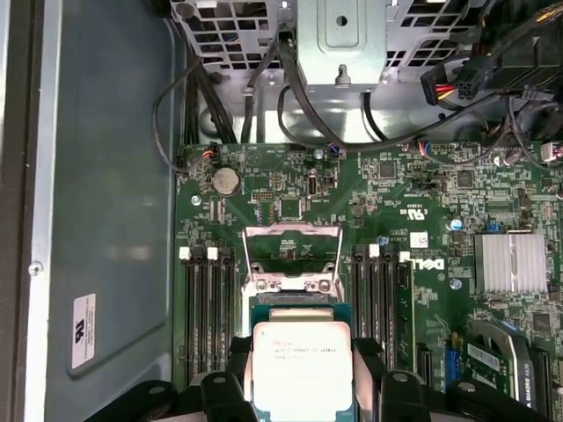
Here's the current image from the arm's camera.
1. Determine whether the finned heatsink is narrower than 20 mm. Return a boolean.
False
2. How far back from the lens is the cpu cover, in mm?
254 mm
